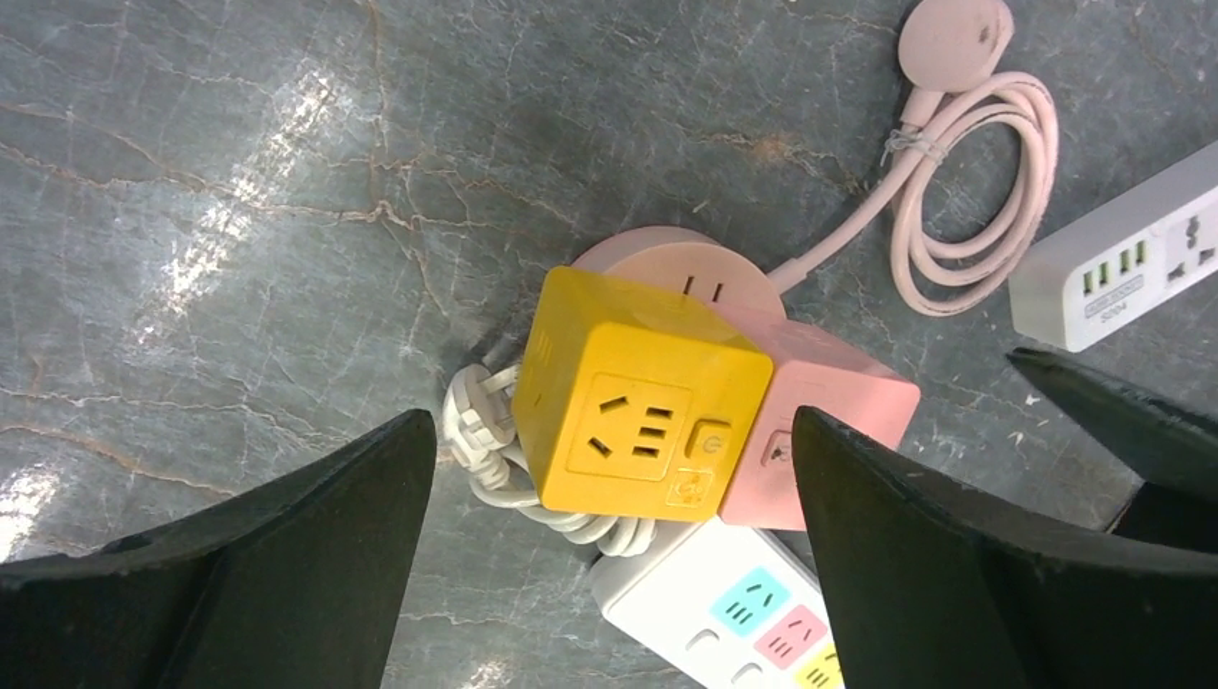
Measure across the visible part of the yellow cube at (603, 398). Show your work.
Actual span ≈ 7.2 cm
Edge pixels: (521, 377), (745, 434)
Span in the image = sqrt((745 - 521)^2 + (434 - 377)^2) = 231 px
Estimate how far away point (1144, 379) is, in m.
0.378
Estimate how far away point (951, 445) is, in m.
0.347
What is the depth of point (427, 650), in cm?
29.2
